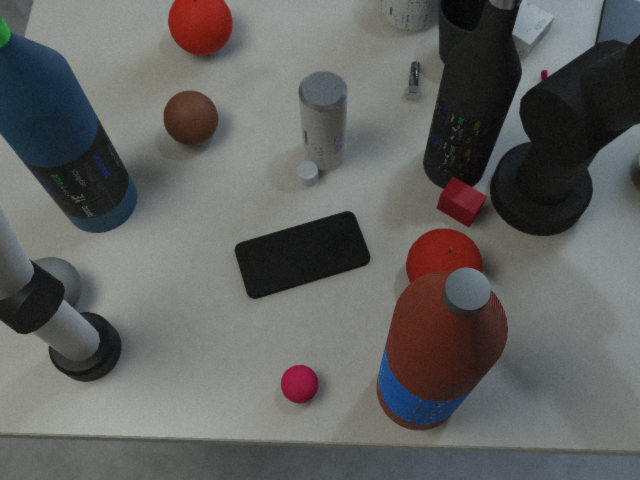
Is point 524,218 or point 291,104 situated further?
point 291,104

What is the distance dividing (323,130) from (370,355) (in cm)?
25.4

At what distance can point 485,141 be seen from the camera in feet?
2.444

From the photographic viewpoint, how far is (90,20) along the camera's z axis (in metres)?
0.962

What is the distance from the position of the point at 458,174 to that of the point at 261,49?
12.90 inches

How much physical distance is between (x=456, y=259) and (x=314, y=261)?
16.7 cm

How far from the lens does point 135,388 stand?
2.463ft

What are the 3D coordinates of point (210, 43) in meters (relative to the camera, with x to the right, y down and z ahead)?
(-0.140, -0.251, 0.887)

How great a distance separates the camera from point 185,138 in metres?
0.834

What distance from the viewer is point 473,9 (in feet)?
2.946

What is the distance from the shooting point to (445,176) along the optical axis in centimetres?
81.7

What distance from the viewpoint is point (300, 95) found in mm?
745

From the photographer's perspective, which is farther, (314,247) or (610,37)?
(610,37)

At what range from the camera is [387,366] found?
607mm

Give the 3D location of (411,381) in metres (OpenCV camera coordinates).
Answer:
(0.074, 0.114, 0.558)

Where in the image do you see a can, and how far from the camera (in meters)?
[323,118], 0.750 meters

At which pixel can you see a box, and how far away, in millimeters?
(530, 28), 903 millimeters

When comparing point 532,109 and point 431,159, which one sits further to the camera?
point 431,159

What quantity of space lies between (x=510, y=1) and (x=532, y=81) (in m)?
0.343
